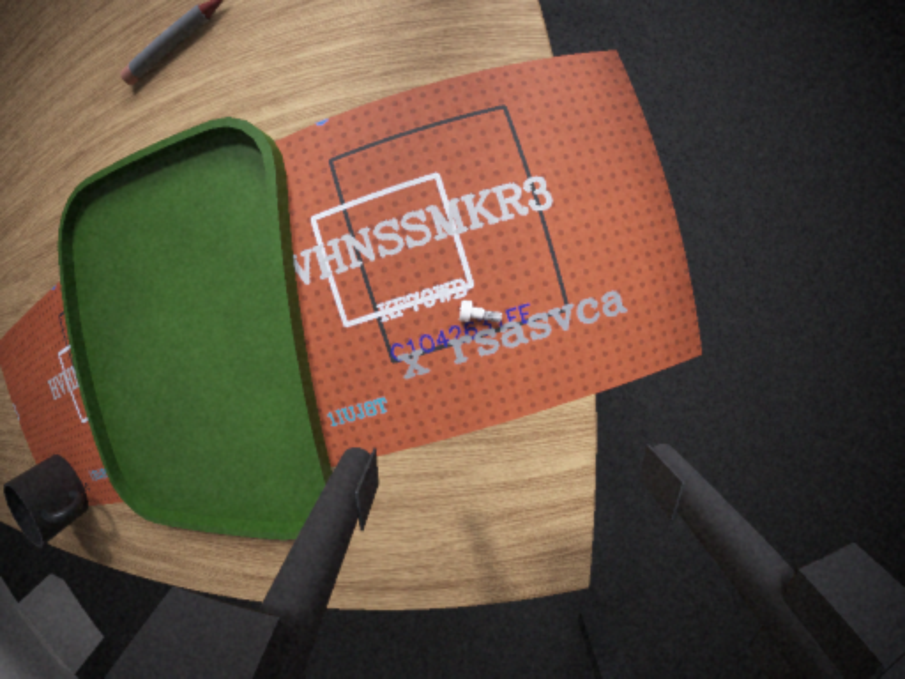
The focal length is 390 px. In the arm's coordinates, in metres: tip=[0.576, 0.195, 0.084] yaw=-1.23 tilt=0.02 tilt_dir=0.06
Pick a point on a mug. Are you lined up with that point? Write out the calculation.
Mug: at (50, 495)
Going straight down, the gripper lands at: (487, 368)
Error right in the picture ≈ -0.405 m
Error up in the picture ≈ -0.136 m
Picture right, in the arm's axes = (cos(yaw), sin(yaw)) = (cos(-1.23), sin(-1.23)) = (0.334, -0.942)
Picture up, in the arm's axes = (-sin(yaw), cos(yaw)) = (0.942, 0.334)
Move = error right × picture right + error up × picture up = -0.405 × (0.334, -0.942) + (-0.136) × (0.942, 0.334) = (-0.263, 0.336) m
Goal = tip + move = (0.576, 0.195) + (-0.263, 0.336) = (0.313, 0.531) m
Length of the move = √((-0.263)² + 0.336²) = 0.427 m
Lined up (within 0.02 m)? 0.427 ≥ 0.02, so no
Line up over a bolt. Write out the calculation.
Bolt: at (478, 313)
Going straight down, the gripper lands at: (487, 368)
Error right in the picture ≈ -0.006 m
Error up in the picture ≈ 0.033 m
Picture right, in the arm's axes = (cos(yaw), sin(yaw)) = (cos(-1.23), sin(-1.23)) = (0.334, -0.942)
Picture up, in the arm's axes = (-sin(yaw), cos(yaw)) = (0.942, 0.334)
Move = error right × picture right + error up × picture up = -0.006 × (0.334, -0.942) + 0.033 × (0.942, 0.334) = (0.029, 0.017) m
Goal = tip + move = (0.576, 0.195) + (0.029, 0.017) = (0.605, 0.212) m
Length of the move = √(0.029² + 0.017²) = 0.034 m
Lined up before moving (within 0.02 m)? 0.034 ≥ 0.02, so no
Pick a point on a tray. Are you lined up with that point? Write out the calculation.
Tray: at (195, 333)
Going straight down, the gripper lands at: (487, 368)
Error right in the picture ≈ -0.193 m
Error up in the picture ≈ 0.019 m
Picture right, in the arm's axes = (cos(yaw), sin(yaw)) = (cos(-1.23), sin(-1.23)) = (0.334, -0.942)
Picture up, in the arm's axes = (-sin(yaw), cos(yaw)) = (0.942, 0.334)
Move = error right × picture right + error up × picture up = -0.193 × (0.334, -0.942) + 0.019 × (0.942, 0.334) = (-0.047, 0.188) m
Goal = tip + move = (0.576, 0.195) + (-0.047, 0.188) = (0.529, 0.383) m
Length of the move = √((-0.047)² + 0.188²) = 0.194 m
Lined up (within 0.02 m)? 0.194 ≥ 0.02, so no
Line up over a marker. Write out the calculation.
Marker: at (168, 41)
Going straight down, the gripper lands at: (487, 368)
Error right in the picture ≈ -0.232 m
Error up in the picture ≈ 0.237 m
Picture right, in the arm's axes = (cos(yaw), sin(yaw)) = (cos(-1.23), sin(-1.23)) = (0.334, -0.942)
Picture up, in the arm's axes = (-sin(yaw), cos(yaw)) = (0.942, 0.334)
Move = error right × picture right + error up × picture up = -0.232 × (0.334, -0.942) + 0.237 × (0.942, 0.334) = (0.146, 0.298) m
Goal = tip + move = (0.576, 0.195) + (0.146, 0.298) = (0.722, 0.493) m
Length of the move = √(0.146² + 0.298²) = 0.332 m
Lined up before moving (within 0.02 m)? 0.332 ≥ 0.02, so no
